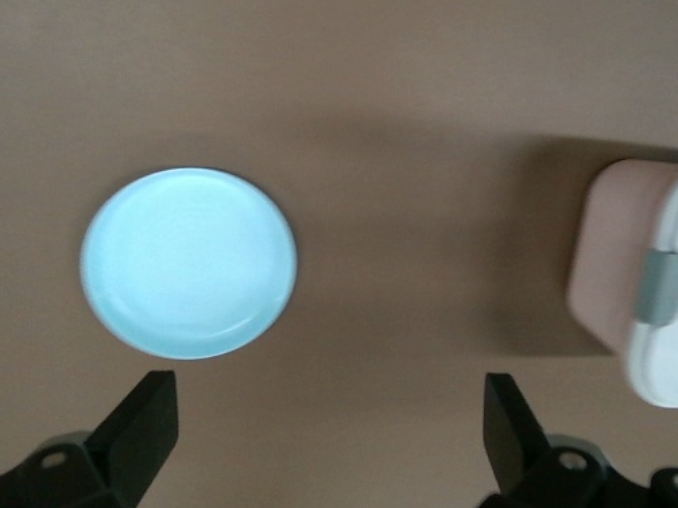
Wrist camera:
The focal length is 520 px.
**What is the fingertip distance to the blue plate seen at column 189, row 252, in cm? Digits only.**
36.0

